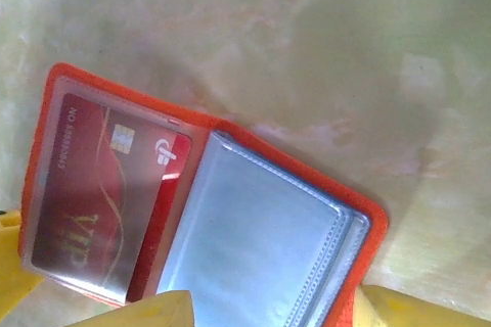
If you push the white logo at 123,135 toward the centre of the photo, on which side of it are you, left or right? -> Left
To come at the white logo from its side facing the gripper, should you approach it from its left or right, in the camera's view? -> Right
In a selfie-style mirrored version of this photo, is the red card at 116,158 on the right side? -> Yes
